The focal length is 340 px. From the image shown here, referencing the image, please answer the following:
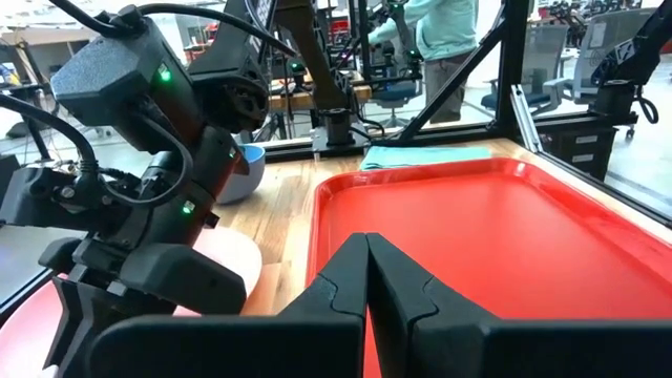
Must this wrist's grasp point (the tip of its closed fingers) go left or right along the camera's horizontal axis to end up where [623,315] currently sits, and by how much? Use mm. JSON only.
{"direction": "right", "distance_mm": 234}

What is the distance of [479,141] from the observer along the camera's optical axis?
0.76 meters

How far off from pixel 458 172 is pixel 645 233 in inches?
10.91

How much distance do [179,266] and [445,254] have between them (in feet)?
0.99

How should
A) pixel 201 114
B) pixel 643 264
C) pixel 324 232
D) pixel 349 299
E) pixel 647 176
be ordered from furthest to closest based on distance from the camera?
pixel 647 176 > pixel 324 232 > pixel 643 264 > pixel 201 114 > pixel 349 299

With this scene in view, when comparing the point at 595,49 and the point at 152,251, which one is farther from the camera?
the point at 595,49

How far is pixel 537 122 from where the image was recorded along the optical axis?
0.77 meters

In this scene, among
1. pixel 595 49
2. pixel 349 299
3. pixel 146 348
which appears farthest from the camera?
pixel 595 49

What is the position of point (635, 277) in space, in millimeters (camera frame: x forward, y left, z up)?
(324, -287, -83)

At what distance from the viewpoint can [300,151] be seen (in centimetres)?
77.4

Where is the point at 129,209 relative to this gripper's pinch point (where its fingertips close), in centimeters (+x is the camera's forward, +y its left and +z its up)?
(11.1, 14.6, 0.7)

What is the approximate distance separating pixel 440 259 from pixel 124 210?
31.4cm

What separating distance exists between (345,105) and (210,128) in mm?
486

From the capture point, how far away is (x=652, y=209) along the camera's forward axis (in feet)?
1.38

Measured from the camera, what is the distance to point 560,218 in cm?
43.4

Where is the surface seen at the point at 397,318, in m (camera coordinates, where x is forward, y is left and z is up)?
(0.068, -0.012, -0.026)

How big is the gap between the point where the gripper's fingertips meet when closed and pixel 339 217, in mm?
396

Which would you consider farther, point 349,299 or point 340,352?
point 349,299

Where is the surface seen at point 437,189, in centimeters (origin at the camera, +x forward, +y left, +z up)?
(55.3, -16.1, 0.4)

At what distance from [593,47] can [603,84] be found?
3221 millimetres

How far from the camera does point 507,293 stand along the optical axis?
1.079 ft

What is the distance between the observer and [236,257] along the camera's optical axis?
0.43m

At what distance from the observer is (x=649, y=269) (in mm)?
328

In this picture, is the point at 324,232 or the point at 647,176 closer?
the point at 324,232

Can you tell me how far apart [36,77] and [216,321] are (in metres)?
4.45

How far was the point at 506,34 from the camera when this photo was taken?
666mm

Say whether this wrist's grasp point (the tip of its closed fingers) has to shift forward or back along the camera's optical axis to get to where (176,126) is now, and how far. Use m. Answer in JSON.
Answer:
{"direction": "forward", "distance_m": 0.122}
